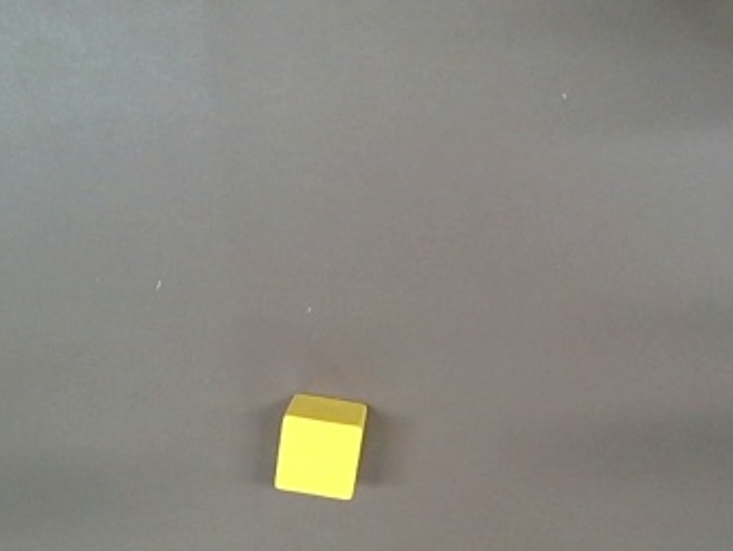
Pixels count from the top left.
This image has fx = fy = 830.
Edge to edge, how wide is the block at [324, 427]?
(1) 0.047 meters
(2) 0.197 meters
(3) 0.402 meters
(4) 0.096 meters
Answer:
1
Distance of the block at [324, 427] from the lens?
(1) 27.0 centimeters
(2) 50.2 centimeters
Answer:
2
